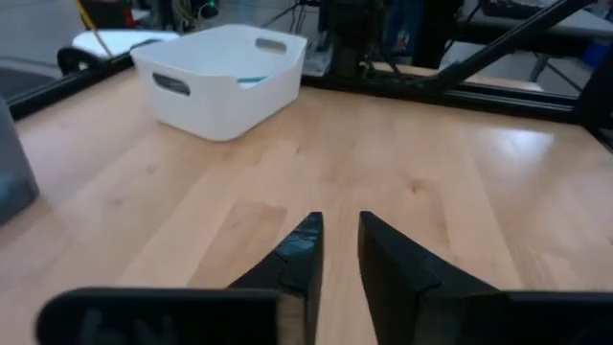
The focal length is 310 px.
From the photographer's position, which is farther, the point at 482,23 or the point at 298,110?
the point at 482,23

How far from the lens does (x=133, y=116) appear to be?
1.306ft

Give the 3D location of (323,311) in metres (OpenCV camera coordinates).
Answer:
(0.009, 0.089, 0.202)

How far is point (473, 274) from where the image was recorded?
0.760 feet

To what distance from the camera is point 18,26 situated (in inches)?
123.40

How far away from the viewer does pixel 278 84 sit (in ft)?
1.30

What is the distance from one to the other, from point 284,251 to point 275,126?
33.4 cm

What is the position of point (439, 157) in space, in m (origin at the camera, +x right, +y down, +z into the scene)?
(0.151, -0.021, 0.360)

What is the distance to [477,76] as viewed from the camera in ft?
1.93

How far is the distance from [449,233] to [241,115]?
0.806 ft

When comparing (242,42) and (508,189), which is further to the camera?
(242,42)

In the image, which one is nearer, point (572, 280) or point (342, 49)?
point (572, 280)

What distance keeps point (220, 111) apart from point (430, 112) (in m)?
0.30

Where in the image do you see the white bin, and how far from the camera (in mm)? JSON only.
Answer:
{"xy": [230, 96], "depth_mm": 327}

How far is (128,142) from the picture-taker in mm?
348

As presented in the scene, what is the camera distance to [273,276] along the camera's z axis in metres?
0.06

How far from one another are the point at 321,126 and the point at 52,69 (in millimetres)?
3113

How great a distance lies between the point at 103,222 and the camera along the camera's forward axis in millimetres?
251
